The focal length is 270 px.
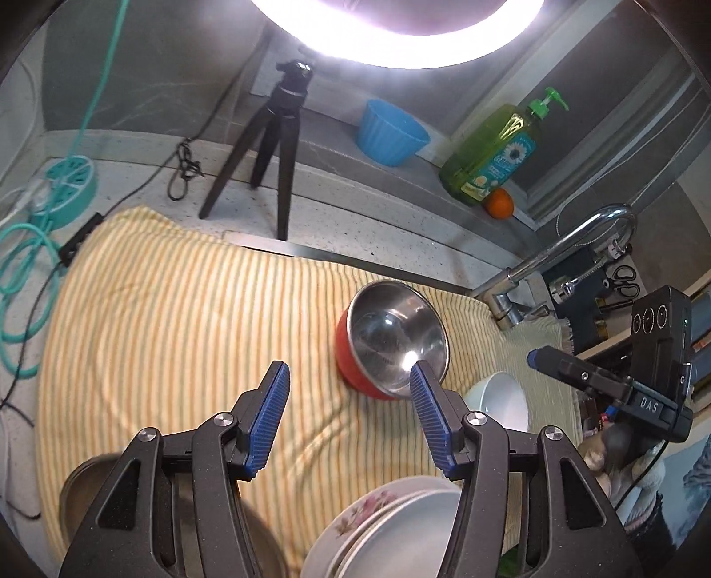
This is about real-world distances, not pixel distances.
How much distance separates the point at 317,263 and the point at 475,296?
0.910 feet

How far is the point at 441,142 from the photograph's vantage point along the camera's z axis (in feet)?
1.467

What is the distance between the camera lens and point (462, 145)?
40.4 centimetres

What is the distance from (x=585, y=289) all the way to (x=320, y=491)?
752mm

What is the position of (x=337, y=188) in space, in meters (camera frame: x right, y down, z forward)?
(-0.019, -0.157, 0.379)

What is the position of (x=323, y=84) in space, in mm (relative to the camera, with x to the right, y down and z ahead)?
(-43, -337, 341)

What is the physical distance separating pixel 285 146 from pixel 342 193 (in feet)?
0.547

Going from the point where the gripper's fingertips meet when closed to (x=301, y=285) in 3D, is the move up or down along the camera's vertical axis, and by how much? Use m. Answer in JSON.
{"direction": "up", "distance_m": 0.045}

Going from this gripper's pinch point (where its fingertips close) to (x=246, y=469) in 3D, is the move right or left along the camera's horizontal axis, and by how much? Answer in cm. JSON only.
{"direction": "left", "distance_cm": 2.9}

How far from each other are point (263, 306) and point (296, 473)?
0.498 ft

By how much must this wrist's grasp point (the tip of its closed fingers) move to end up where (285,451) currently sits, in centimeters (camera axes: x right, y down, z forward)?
(-5.2, 9.0, 5.9)

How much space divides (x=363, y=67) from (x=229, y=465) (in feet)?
1.620

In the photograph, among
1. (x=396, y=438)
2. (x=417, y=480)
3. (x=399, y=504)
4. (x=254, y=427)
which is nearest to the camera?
(x=254, y=427)

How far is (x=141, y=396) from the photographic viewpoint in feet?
0.508

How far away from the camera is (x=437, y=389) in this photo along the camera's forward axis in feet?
0.309

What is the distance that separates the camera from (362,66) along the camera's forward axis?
32.4 cm

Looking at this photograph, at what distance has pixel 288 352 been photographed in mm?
234

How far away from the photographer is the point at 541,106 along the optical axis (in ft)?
0.911

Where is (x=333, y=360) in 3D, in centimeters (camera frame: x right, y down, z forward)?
(-1.6, 6.1, 25.2)

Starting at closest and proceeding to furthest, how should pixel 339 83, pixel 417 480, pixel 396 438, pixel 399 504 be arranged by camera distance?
pixel 399 504, pixel 417 480, pixel 396 438, pixel 339 83

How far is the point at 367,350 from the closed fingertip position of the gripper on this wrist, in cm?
13.0

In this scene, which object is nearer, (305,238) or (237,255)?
(237,255)

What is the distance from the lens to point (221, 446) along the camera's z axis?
0.062 metres

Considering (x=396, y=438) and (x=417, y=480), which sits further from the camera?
(x=396, y=438)

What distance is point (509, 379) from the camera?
274 millimetres

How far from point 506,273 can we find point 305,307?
316 millimetres
